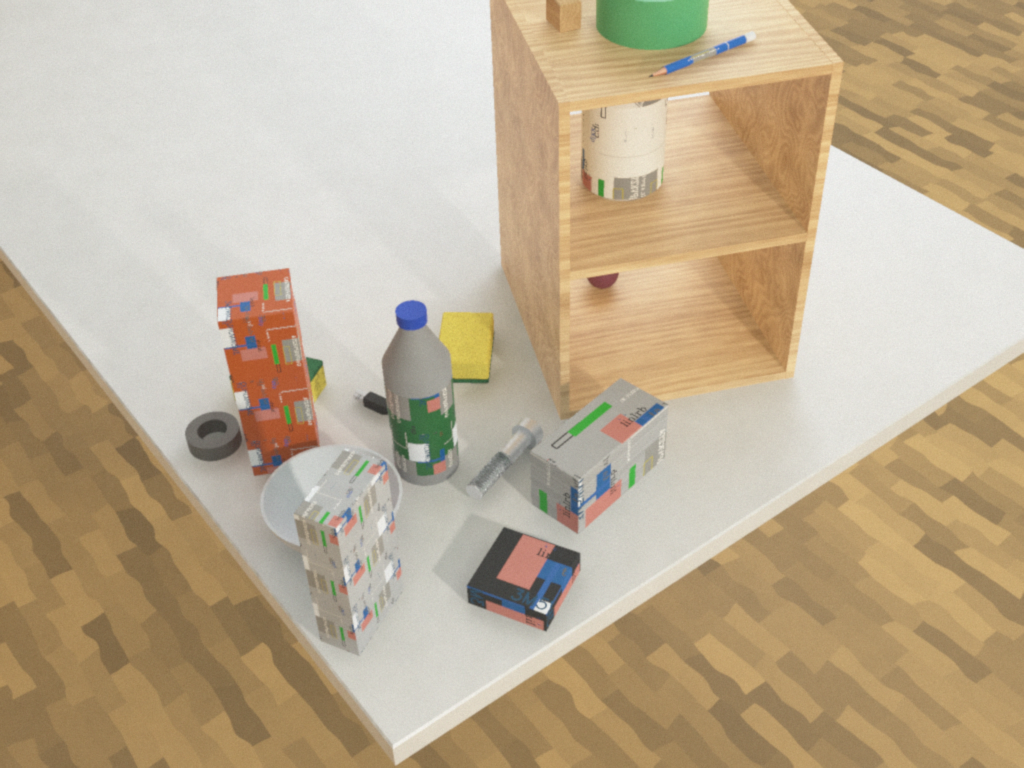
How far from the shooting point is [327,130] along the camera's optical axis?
184.8 centimetres

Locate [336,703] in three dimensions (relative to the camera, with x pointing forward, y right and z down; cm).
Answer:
(206.2, -28.5, 51.9)

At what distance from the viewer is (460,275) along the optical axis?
5.178 ft

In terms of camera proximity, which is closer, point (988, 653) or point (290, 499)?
point (290, 499)

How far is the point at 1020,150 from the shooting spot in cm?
322.9

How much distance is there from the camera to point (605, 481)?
1.249 meters

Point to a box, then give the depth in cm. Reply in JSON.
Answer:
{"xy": [524, 578], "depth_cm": 118.2}

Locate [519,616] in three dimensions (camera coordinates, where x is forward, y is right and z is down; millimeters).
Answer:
(1173, 7, 215)

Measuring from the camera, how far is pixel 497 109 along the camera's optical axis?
142.6 centimetres

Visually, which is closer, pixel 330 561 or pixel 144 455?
pixel 330 561

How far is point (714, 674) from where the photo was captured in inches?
81.95

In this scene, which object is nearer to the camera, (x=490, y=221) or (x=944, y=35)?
(x=490, y=221)

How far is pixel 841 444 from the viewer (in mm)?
1339

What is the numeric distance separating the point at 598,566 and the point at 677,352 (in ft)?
1.050

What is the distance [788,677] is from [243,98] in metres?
1.263

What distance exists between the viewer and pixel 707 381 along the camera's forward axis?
1404mm

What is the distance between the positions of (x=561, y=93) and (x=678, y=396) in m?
0.405

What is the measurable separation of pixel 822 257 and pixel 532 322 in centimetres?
40.0
